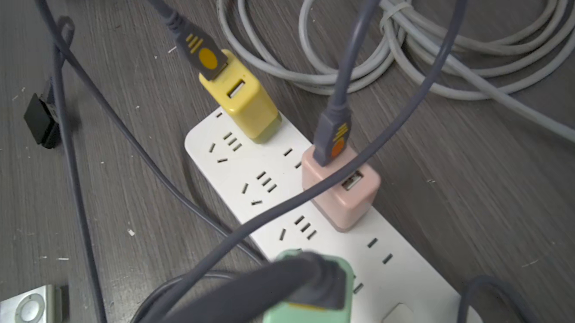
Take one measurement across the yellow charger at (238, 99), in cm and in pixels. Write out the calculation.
True span ≈ 2.5 cm
Edges: (225, 111), (259, 82)
Apparent span = sqrt((259 - 225)^2 + (111 - 82)^2) = 45 px
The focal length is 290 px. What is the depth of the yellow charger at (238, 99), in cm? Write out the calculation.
Depth = focal length * true span / apparent span = 290 * 2.5 / 45 = 16.1 cm
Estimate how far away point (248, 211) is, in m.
0.196
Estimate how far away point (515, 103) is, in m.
0.219
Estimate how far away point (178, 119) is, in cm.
26.1
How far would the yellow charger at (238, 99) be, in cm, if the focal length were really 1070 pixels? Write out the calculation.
Depth = focal length * true span / apparent span = 1070 * 2.5 / 45 = 59.4 cm
